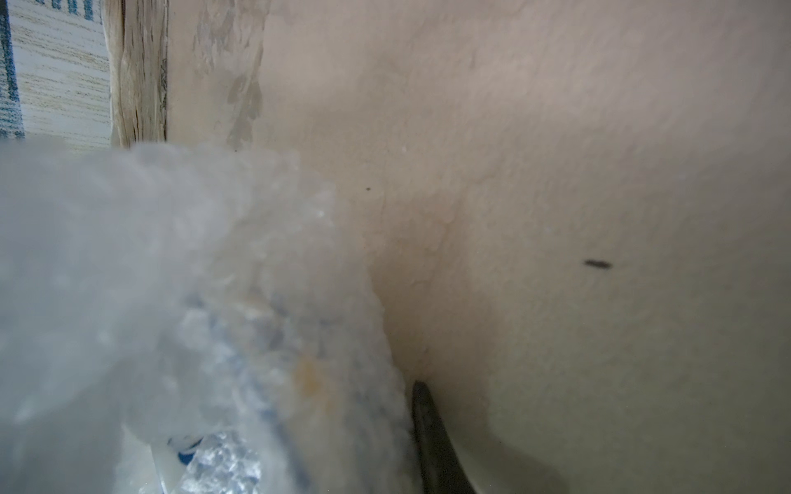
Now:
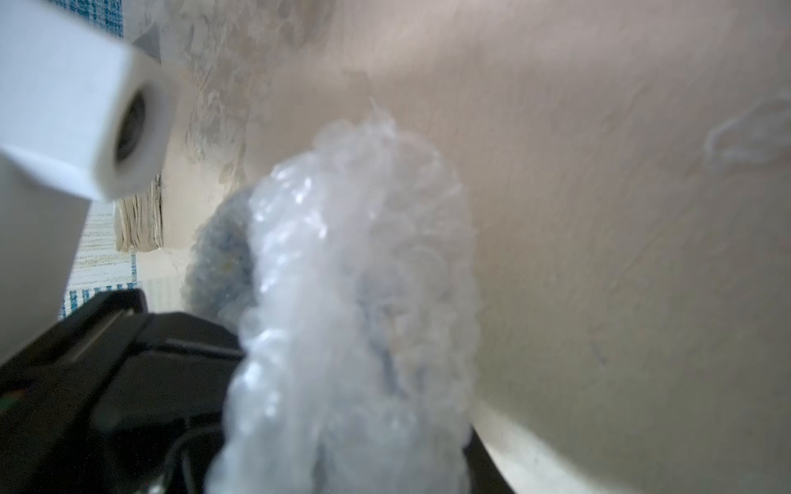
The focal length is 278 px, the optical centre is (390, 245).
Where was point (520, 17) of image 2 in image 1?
out of view
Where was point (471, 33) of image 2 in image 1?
out of view
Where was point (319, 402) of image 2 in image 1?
moved
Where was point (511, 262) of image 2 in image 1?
[720, 253]
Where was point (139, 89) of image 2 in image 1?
out of view
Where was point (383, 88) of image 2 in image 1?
out of view
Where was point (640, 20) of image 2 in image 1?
out of view
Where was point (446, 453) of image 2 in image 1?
moved
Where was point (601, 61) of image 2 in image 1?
out of view
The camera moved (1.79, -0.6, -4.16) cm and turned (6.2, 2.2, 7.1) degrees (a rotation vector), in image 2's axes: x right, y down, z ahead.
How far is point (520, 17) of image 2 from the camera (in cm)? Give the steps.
In image 1: out of view, so can't triangulate
Estimated depth ≈ 8.8 cm
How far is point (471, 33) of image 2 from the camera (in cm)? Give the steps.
In image 1: out of view, so can't triangulate
Estimated depth ≈ 9.7 cm
